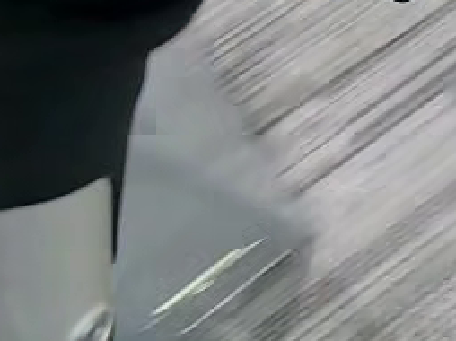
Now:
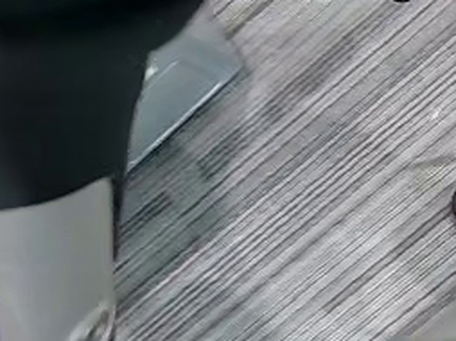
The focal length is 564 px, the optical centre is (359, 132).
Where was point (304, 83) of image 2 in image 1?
[371, 254]
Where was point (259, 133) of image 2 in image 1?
[320, 304]
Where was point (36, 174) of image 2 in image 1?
on the gripper
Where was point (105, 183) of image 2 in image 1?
on the gripper
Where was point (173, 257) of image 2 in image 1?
out of view
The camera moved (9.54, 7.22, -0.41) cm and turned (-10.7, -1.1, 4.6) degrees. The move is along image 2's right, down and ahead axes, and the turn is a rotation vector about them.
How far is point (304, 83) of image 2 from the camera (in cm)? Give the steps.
Same point in image 1: (371, 254)
Lens distortion: small
Corrected for the turn = (371, 254) rotated by (10.7, 1.1, -4.6) degrees = (387, 145)
Shift in x = 387 - 304 = 83 px
Pixels from centre = 387 - 359 = 28 px
Depth = (focal length * move right - pixels from centre * move ahead) / shift = (564 * 9.54 - 28 * (-0.41)) / 83 = (5380.56 - (-11.48)) / 83 = 5392.04 / 83 = 65.0 cm
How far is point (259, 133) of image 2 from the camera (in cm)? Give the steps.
Same point in image 1: (320, 304)
Lens distortion: small
Corrected for the turn = (320, 304) rotated by (10.7, 1.1, -4.6) degrees = (341, 196)
Shift in x = 341 - 259 = 82 px
Pixels from centre = 341 - 359 = -18 px
Depth = (focal length * move right - pixels from centre * move ahead) / shift = (564 * 9.54 - (-18) * (-0.41)) / 82 = (5380.56 - 7.38) / 82 = 5373.18 / 82 = 65.5 cm
